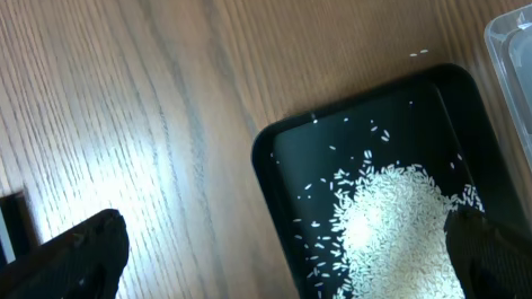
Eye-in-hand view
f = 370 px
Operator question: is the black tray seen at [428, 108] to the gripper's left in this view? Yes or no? no
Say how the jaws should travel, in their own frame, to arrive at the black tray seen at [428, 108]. 0.128 m right; 0.078 m down; 0.215 m forward
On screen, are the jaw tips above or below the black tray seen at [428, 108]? below
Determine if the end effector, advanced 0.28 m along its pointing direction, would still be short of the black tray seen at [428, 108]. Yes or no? no
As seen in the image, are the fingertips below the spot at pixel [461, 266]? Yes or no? no
